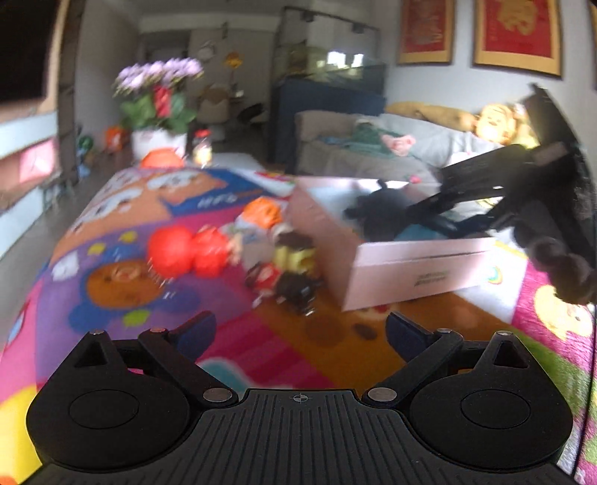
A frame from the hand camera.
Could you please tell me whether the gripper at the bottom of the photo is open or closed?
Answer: It is open.
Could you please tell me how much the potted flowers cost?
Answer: The photo can't show that.
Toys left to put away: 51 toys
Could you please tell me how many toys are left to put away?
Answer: 51 toys
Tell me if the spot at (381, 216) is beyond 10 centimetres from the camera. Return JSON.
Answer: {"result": true}
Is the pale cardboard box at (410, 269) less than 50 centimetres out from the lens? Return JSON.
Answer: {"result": true}
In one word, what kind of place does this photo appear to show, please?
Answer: Home
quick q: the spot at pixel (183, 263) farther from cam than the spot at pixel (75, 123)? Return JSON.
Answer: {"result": false}
